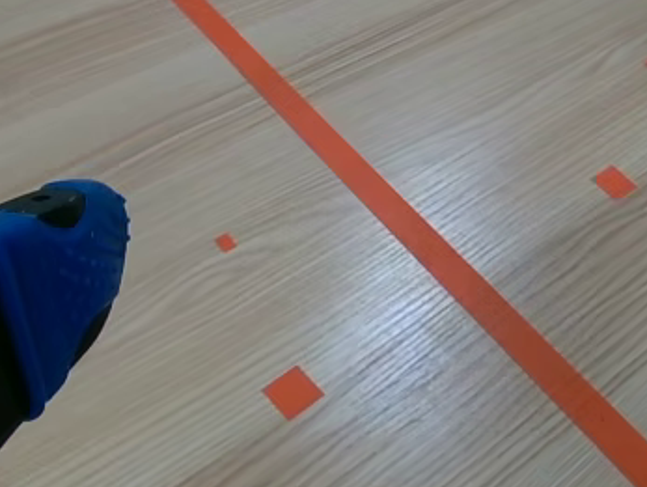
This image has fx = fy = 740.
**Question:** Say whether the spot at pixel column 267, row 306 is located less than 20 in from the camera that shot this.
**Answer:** yes

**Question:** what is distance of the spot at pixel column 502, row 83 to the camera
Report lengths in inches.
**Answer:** 17.9 in

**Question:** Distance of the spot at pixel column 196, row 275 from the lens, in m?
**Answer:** 0.372 m

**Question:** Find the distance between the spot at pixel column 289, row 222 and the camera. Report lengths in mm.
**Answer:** 390 mm

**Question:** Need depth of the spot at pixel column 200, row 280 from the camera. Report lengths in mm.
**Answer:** 370 mm

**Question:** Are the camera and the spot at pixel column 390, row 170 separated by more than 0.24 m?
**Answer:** yes

